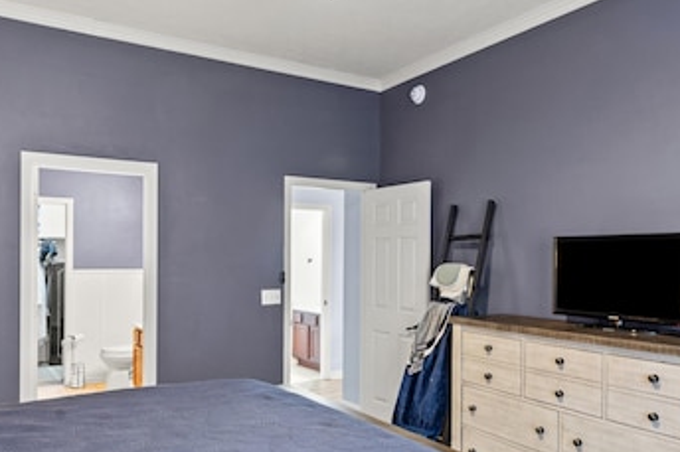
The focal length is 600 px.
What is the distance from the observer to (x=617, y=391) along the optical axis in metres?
2.61

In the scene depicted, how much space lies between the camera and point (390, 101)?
505 cm

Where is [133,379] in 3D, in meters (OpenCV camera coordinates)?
(-1.81, 1.35, 5.19)

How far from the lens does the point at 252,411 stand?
82.4 inches

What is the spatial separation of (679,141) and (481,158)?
1347 millimetres

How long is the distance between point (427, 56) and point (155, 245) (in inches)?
94.4

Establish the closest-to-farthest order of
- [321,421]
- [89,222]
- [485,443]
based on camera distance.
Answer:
[321,421]
[485,443]
[89,222]

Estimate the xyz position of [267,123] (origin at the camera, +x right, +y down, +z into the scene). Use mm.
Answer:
(-545, -764, 4596)

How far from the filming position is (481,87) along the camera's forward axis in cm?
418

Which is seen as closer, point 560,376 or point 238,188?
point 560,376

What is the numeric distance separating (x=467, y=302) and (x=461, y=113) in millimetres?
1348

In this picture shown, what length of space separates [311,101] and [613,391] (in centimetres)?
311

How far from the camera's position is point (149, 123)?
412cm

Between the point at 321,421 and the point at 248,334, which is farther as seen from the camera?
the point at 248,334

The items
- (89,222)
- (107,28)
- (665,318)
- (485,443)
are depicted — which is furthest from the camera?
(89,222)

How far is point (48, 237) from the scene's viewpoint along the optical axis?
5.76m

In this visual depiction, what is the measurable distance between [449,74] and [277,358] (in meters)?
2.46

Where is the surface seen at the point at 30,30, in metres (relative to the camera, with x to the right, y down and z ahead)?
(-1.89, -1.19, 3.76)

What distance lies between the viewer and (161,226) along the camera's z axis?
412 centimetres

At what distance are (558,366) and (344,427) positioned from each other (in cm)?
141

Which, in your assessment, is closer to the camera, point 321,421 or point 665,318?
point 321,421

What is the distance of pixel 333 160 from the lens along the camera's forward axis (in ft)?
16.1

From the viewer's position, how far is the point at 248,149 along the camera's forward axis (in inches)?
177
